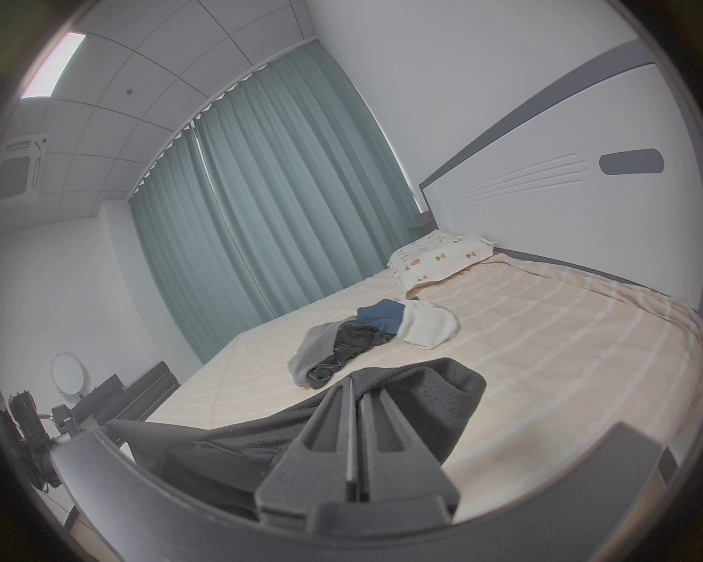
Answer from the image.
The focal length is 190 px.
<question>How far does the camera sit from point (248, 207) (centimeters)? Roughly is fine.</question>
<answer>160 cm.</answer>
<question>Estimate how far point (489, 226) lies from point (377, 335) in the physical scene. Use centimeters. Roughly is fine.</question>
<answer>64 cm.</answer>
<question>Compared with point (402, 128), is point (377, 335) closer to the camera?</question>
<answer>Yes.</answer>
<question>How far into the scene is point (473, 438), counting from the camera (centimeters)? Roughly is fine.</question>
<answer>19 cm.</answer>
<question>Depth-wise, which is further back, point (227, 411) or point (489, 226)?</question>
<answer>Point (489, 226).</answer>
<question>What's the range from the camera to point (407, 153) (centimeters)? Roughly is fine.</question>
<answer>117 cm.</answer>
